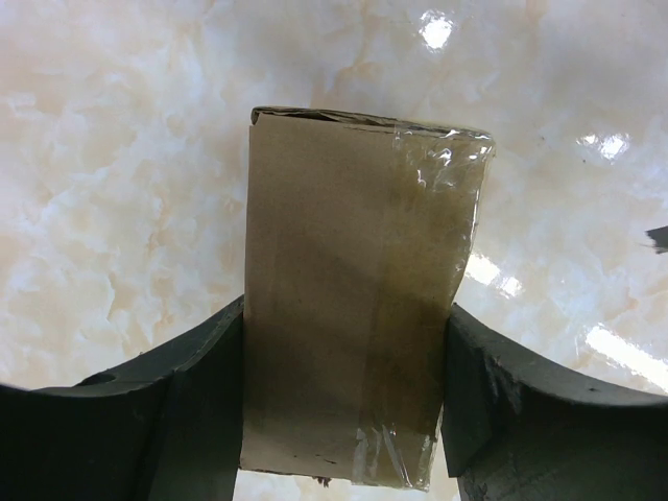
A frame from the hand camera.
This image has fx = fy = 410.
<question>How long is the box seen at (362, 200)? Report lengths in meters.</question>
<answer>~0.108m.</answer>
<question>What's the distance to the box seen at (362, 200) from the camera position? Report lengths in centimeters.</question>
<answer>~10.7cm.</answer>
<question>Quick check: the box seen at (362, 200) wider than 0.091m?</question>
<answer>Nope.</answer>
